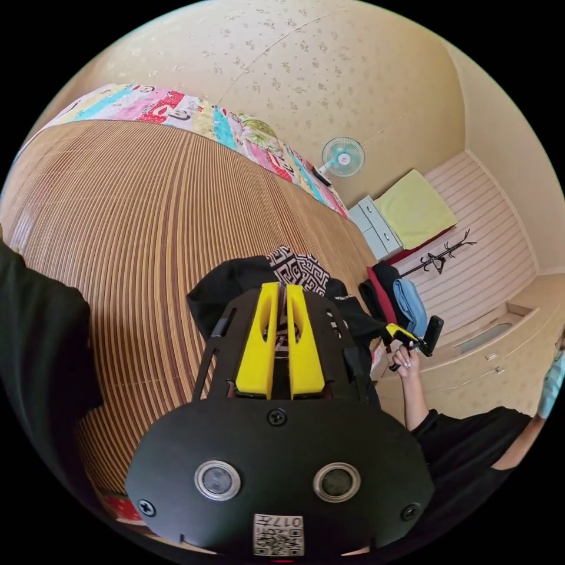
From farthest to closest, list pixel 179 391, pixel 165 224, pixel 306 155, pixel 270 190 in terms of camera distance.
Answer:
pixel 306 155 → pixel 270 190 → pixel 165 224 → pixel 179 391

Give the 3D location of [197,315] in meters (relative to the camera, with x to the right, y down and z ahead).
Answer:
(-0.112, 0.034, 0.193)

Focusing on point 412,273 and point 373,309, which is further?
point 412,273

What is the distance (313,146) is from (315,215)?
1122 mm

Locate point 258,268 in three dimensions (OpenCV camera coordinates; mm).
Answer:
(-49, -38, 299)

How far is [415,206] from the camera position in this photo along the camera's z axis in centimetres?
164.2

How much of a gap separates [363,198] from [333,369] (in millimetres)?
2595

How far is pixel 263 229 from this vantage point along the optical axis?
401 millimetres

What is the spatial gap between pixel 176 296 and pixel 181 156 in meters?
0.391

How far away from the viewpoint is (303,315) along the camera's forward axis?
0.094 meters

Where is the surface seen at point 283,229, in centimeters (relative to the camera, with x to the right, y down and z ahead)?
(-0.4, -17.6, 47.6)

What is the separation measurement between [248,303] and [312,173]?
5.053 ft

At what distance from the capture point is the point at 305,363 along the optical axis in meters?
0.070

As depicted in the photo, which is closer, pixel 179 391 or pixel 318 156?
pixel 179 391

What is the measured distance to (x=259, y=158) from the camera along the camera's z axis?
25.50 inches

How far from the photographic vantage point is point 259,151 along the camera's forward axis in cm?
71.2

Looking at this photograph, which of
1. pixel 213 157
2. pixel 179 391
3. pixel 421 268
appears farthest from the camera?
pixel 421 268

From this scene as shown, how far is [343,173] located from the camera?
123.1 cm

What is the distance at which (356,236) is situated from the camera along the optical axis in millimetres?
1081

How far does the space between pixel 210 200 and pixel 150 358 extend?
1.053 ft

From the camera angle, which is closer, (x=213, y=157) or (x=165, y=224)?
(x=165, y=224)

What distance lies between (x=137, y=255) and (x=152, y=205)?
10.7 cm

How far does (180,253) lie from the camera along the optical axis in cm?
22.2
